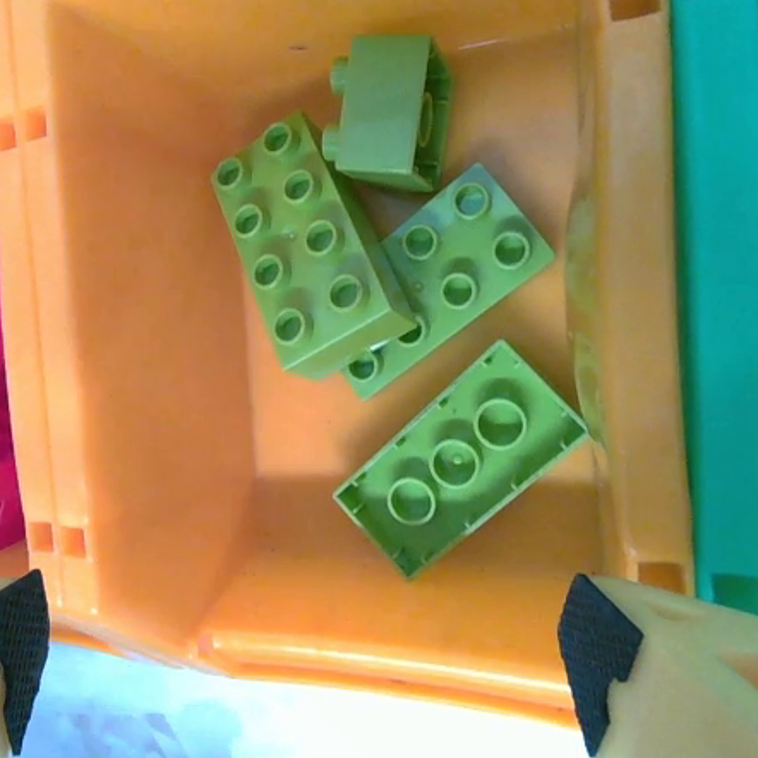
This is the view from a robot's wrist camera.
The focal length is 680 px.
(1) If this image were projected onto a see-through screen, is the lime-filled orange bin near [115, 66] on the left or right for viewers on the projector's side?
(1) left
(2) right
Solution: 1
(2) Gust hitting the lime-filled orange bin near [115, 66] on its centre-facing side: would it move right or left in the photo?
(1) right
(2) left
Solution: 2
